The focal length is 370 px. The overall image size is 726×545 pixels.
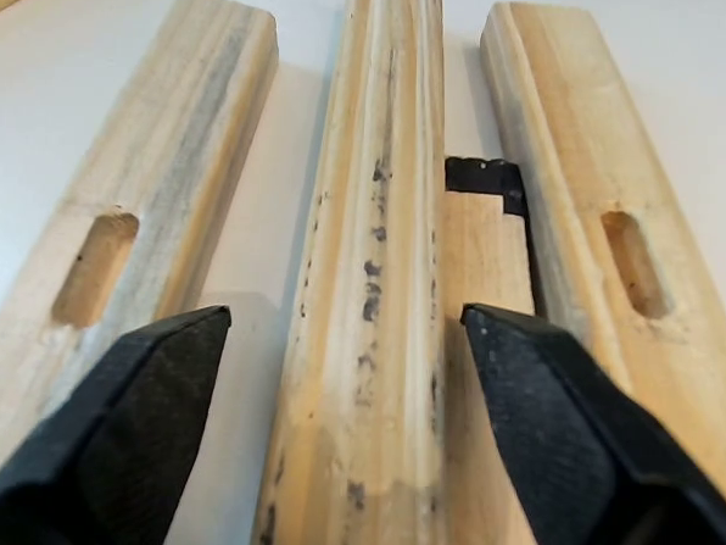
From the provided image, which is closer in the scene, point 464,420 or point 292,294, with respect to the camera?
point 464,420

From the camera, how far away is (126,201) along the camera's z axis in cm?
10.5

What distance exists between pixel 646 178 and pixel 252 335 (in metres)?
0.126

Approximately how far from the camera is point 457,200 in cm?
11.9

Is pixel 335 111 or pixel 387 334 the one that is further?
pixel 335 111

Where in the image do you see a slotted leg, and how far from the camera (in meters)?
(124, 223), 0.104 meters

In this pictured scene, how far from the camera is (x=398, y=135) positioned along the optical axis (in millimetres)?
118

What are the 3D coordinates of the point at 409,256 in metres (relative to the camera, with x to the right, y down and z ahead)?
(0.013, -0.004, 0.100)

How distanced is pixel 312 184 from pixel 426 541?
0.110 m

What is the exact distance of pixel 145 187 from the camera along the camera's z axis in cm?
10.8

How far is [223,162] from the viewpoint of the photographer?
0.118m

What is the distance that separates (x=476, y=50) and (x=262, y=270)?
5.35 inches

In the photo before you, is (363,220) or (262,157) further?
(262,157)

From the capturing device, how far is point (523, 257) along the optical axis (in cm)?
11.2

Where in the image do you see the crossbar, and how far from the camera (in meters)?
(373, 285), 0.095 meters

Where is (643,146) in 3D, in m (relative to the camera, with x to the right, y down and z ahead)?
(0.088, -0.039, 0.120)

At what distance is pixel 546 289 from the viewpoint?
0.107 meters

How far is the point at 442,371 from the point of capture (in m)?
0.087

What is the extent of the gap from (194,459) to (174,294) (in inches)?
1.64
